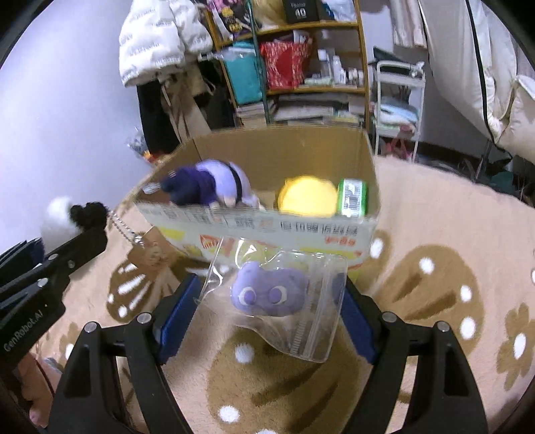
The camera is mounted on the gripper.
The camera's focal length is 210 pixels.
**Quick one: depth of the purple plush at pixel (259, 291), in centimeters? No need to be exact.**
10 cm, roughly.

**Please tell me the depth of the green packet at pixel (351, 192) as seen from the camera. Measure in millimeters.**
Close to 179 mm.

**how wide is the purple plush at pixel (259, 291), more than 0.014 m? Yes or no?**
yes

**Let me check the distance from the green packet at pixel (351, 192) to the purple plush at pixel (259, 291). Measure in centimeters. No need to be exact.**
Roughly 13 cm.

